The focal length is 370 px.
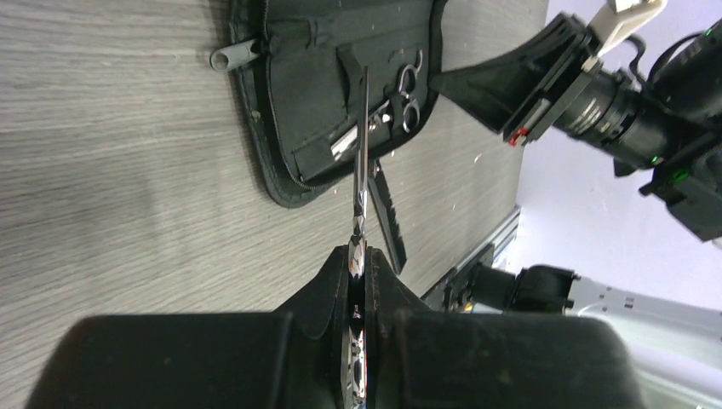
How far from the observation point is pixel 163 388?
0.030m

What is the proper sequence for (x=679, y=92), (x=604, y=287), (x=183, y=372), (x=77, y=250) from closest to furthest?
(x=183, y=372)
(x=77, y=250)
(x=679, y=92)
(x=604, y=287)

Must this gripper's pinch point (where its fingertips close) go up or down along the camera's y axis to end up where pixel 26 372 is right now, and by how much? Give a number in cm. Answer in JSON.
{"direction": "down", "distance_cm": 4.6}

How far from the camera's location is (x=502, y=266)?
30.89 inches

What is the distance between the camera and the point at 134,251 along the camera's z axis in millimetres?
163

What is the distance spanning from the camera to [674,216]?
1.028 ft

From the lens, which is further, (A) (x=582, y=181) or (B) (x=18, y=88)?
(A) (x=582, y=181)

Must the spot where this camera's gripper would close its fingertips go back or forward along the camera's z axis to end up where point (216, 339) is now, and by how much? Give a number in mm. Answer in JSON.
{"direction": "back", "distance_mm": 117}

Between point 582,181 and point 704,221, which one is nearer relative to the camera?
point 704,221

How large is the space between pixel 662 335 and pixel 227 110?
1.724 ft

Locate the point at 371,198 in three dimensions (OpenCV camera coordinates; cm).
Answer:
(0.9, -0.5, 31.4)

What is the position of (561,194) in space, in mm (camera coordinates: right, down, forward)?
(416, -22, 758)

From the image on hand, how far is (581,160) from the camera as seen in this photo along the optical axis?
0.716 meters

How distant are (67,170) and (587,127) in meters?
0.348

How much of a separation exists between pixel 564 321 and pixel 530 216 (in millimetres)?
854

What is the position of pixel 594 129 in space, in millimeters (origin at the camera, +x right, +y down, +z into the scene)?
(195, -64, 304)

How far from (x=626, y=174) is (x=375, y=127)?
251 mm

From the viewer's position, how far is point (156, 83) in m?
0.155

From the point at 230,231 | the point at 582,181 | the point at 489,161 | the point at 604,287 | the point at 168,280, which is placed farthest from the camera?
the point at 582,181

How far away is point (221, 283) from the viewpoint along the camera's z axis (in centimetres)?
20.5

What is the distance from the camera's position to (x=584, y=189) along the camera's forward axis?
729mm

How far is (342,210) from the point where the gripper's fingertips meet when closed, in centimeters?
13.6

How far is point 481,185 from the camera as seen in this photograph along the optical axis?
55.8cm

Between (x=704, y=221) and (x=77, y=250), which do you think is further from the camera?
(x=704, y=221)

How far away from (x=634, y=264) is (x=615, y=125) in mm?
559

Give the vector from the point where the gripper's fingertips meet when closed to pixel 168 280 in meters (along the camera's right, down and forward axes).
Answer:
(-0.091, 0.018, 0.029)

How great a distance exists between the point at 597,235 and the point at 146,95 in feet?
2.706
